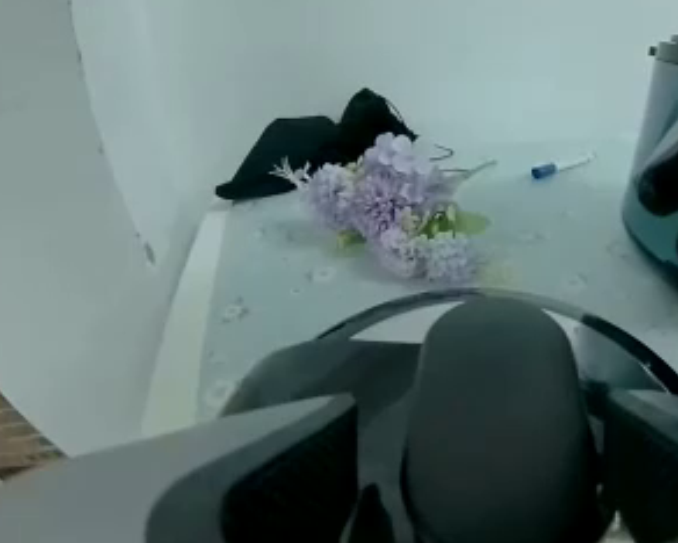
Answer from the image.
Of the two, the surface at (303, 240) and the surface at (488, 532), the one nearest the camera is the surface at (488, 532).
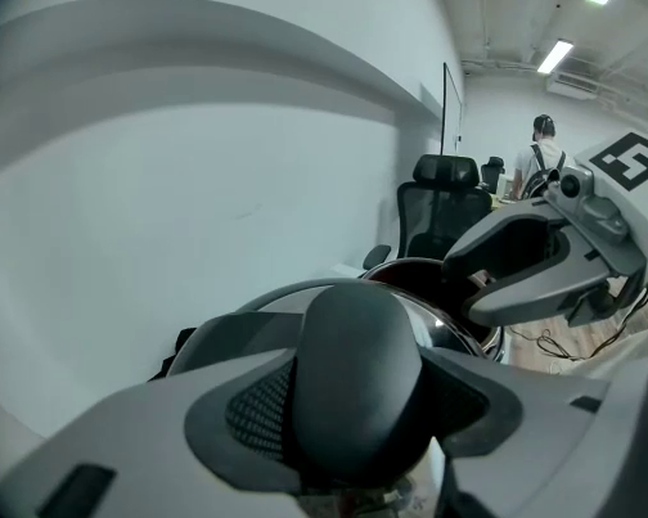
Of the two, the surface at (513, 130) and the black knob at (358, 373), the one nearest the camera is the black knob at (358, 373).
